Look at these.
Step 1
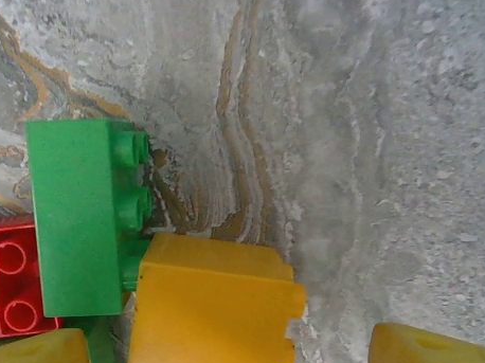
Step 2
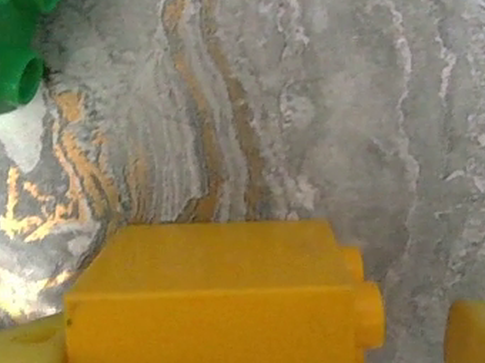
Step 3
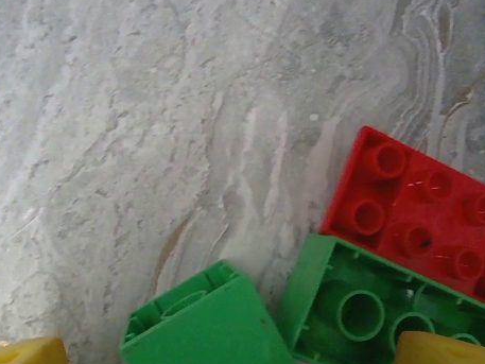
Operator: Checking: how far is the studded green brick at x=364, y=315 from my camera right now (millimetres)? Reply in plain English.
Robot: Close to 109 millimeters.
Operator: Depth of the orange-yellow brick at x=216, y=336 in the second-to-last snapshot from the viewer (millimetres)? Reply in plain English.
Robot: Depth: 75 millimeters.
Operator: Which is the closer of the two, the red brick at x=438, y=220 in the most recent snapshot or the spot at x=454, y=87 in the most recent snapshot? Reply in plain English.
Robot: The red brick at x=438, y=220 in the most recent snapshot, by the look of it.
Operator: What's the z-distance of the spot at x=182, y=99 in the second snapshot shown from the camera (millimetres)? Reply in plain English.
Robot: It's 101 millimeters away.
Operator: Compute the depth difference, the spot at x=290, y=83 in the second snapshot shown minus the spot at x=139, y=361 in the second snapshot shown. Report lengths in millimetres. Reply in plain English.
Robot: The spot at x=290, y=83 in the second snapshot shown is farther by 24 millimeters.
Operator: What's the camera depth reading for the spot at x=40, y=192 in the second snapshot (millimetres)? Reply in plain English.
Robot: Roughly 106 millimeters.
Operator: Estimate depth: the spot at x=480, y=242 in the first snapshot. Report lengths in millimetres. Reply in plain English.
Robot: 138 millimeters or so.
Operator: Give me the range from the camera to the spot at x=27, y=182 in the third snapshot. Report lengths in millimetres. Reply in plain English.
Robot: That's 112 millimeters.
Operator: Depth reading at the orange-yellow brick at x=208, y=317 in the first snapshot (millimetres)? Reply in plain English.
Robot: The orange-yellow brick at x=208, y=317 in the first snapshot sits about 101 millimeters away.
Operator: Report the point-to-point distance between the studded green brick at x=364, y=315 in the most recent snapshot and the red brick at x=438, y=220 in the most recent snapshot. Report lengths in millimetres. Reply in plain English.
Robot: 34 millimeters
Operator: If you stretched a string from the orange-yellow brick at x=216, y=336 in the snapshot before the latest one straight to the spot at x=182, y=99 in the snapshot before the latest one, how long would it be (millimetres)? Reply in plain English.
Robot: approx 44 millimeters
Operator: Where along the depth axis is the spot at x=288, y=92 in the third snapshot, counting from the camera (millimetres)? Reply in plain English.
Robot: It's 130 millimeters away.
